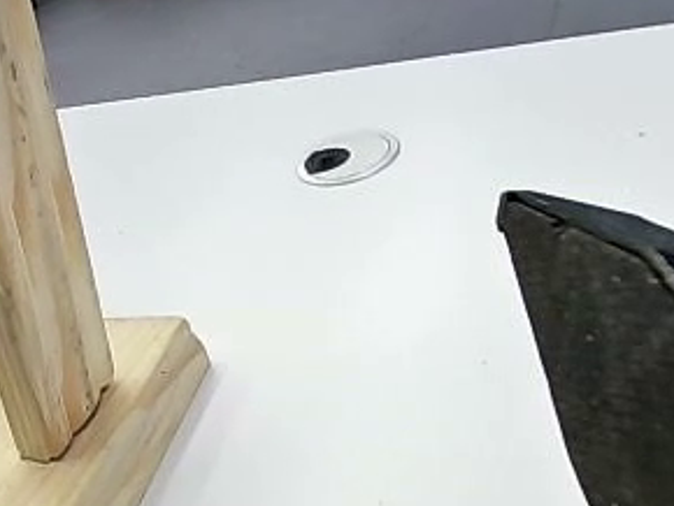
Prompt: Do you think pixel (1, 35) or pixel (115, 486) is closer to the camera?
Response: pixel (1, 35)

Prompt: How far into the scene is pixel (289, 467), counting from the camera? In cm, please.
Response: 23.6 cm

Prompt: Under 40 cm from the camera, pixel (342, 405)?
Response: yes

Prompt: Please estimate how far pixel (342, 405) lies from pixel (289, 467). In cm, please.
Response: 3.0 cm

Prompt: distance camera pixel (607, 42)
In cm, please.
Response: 43.2 cm

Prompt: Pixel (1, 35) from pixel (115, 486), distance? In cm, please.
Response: 14.1 cm

